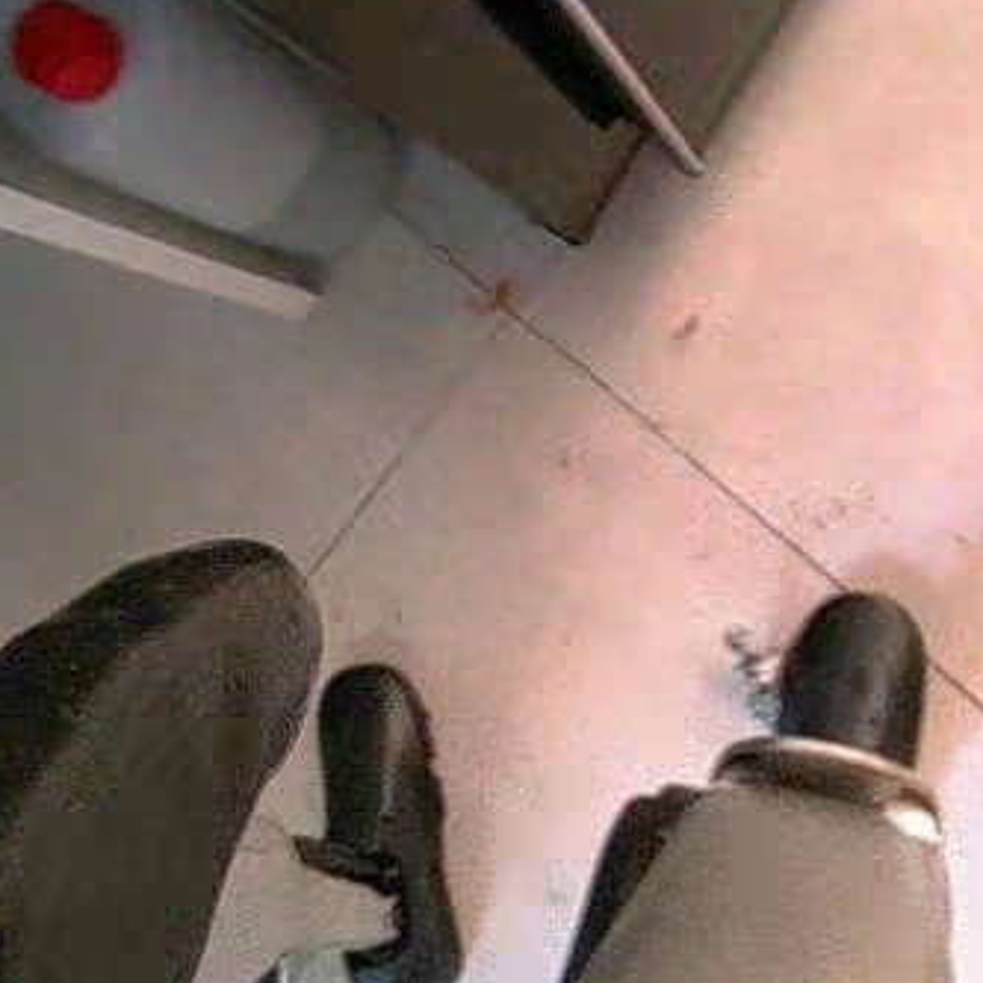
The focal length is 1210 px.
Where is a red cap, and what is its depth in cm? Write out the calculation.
Location: (69, 51)
Edge pixels: (46, 93), (89, 9)
Span in pixels = √((89 - 46)² + (93 - 9)²) = 94 px
Real span ≈ 3.8 cm
Distance = focal length × real span / span in pixels = 1210 × 3.8 / 94 = 48.9 cm
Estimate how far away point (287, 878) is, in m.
0.523
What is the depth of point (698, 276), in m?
0.636
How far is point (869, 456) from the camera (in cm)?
60.7
